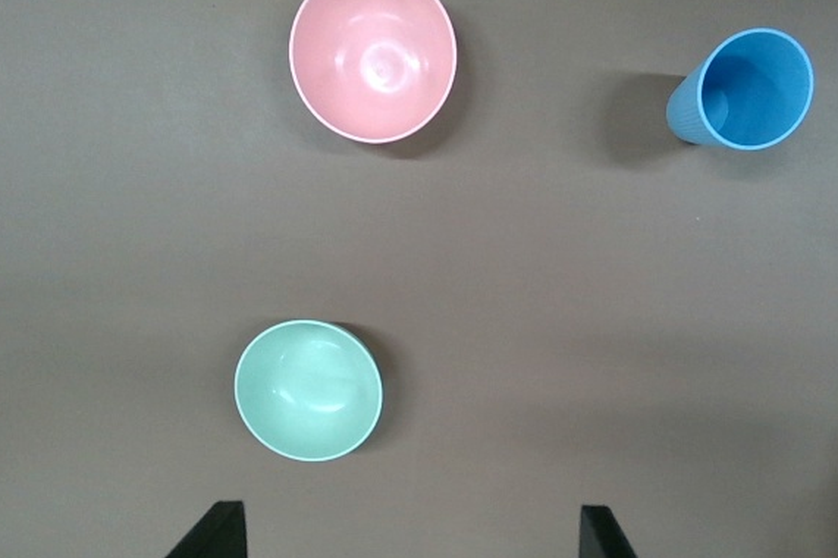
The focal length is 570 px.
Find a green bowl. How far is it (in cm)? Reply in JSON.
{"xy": [307, 382], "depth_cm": 56.1}
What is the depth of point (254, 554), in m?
0.61
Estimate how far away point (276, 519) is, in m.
0.60
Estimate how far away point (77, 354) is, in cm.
56.7
